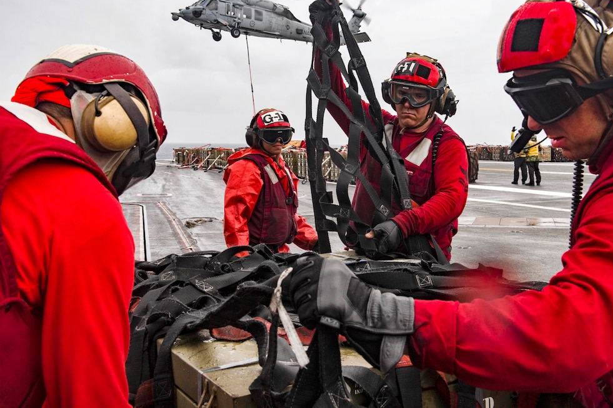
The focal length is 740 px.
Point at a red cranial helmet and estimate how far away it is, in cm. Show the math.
Location: (102, 107)
Edges: (50, 54), (154, 168)
Apparent span = sqrt((154 - 50)**2 + (168 - 54)**2) = 154 px
Actual span ~ 26.5 cm
Distance = focal length * actual span / apparent span = 740 * 26.5 / 154 = 127.3 cm
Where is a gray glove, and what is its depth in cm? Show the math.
Location: (352, 308)
Edges: (292, 266), (404, 345)
Apparent span = sqrt((404 - 292)**2 + (345 - 266)**2) = 137 px
Actual span ~ 21.2 cm
Distance = focal length * actual span / apparent span = 740 * 21.2 / 137 = 114.5 cm
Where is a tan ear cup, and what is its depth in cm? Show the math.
Location: (110, 125)
Edges: (81, 127), (148, 121)
Apparent span = sqrt((148 - 81)**2 + (127 - 121)**2) = 67 px
Actual span ~ 11.4 cm
Distance = focal length * actual span / apparent span = 740 * 11.4 / 67 = 125.9 cm
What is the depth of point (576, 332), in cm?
108.3
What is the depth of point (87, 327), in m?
1.095
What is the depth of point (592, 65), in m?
1.259
